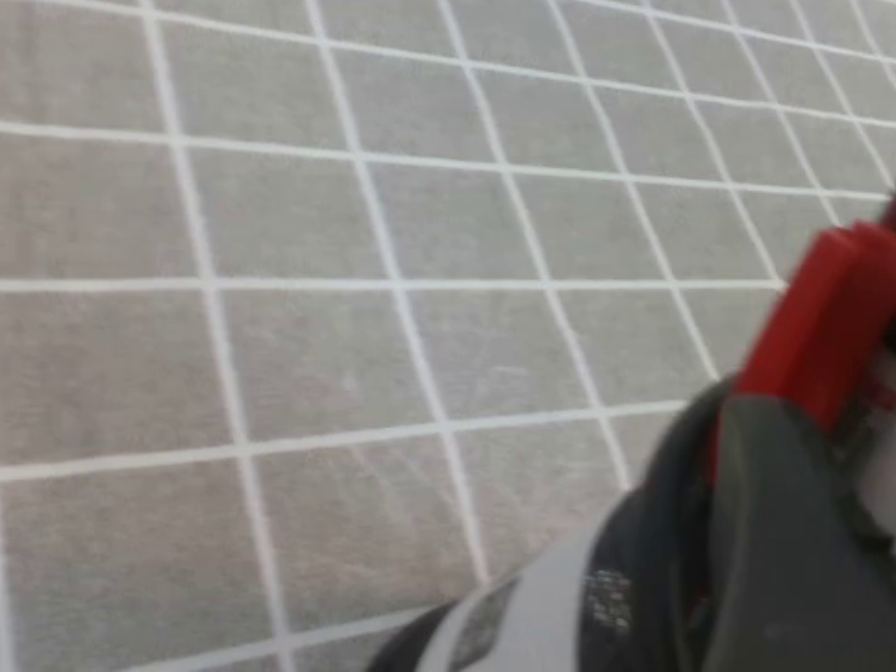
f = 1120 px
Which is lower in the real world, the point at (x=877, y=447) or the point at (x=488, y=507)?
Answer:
the point at (x=488, y=507)
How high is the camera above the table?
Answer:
20.3 cm
